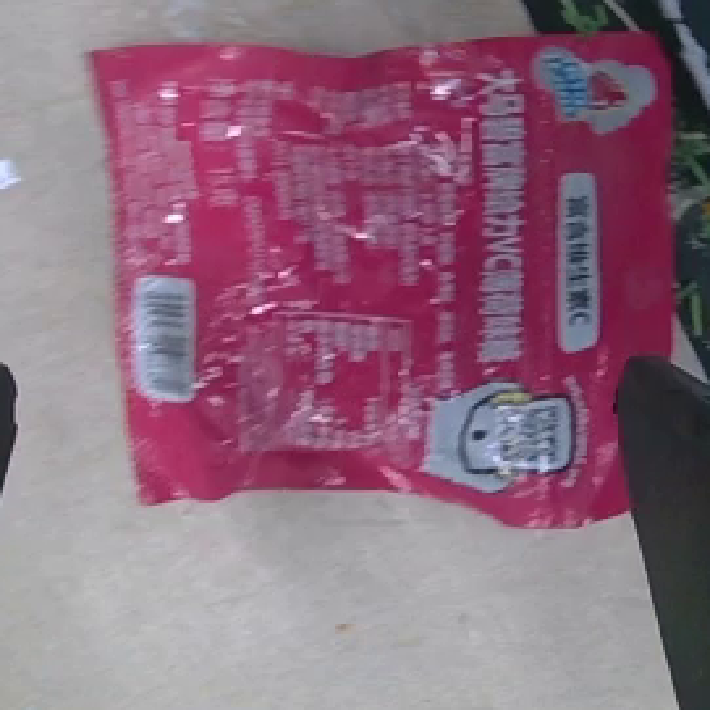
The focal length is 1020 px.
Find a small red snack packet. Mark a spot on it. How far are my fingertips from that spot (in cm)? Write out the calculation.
Where the fingertips would meet: at (313, 385), depth ≈ 14.8 cm
Small red snack packet: at (394, 258), depth ≈ 17.6 cm
Ahead = object depth − fingertip depth = 17.6 − 14.8 = 2.8 cm
Right of the fingertips ≈ 1.2 cm
Down from the fingertips ≈ -1.7 cm
Total distance = √(ahead² + right² + down²) = √(2.8² + 1.2² + (-1.7)²) = 3.5 cm
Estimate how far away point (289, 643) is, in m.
0.204
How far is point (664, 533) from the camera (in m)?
0.126
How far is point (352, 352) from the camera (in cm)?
18.0
